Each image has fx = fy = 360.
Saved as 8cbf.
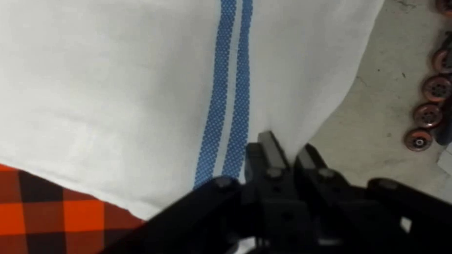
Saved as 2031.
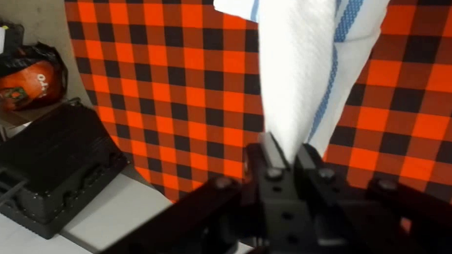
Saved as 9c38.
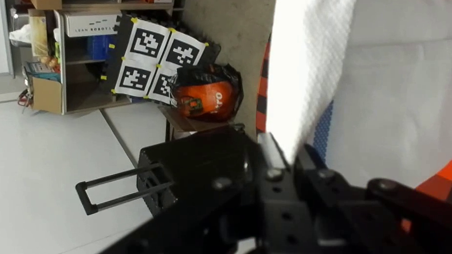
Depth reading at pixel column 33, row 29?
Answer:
Approx. 1804 mm.
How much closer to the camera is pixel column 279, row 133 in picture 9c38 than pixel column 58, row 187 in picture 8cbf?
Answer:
195 mm.
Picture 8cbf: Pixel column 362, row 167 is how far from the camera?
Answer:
Approx. 1309 mm.
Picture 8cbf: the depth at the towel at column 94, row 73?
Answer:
Approx. 183 mm.
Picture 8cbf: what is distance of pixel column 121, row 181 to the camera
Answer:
Approx. 196 mm.
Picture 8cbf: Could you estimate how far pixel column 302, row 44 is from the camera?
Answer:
Approx. 162 mm.
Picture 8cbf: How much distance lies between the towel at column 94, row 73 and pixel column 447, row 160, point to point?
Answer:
Approx. 1286 mm.
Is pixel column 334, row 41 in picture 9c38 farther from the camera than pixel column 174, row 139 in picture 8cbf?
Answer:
No.
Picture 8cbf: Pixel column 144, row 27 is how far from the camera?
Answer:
Approx. 175 mm.
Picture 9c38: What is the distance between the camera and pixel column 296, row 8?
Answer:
Approx. 153 mm.
